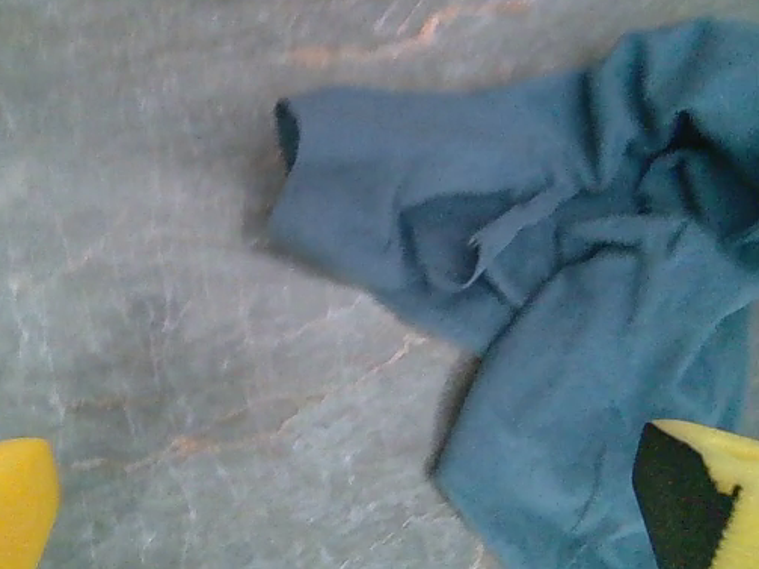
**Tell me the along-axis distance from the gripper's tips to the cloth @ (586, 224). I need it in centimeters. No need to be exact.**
24

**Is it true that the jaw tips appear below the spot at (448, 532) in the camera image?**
no

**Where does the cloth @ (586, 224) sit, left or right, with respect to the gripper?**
right

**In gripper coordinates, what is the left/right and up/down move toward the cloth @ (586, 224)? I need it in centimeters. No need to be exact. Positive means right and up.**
(14, -7)

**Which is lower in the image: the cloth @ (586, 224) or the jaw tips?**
the jaw tips

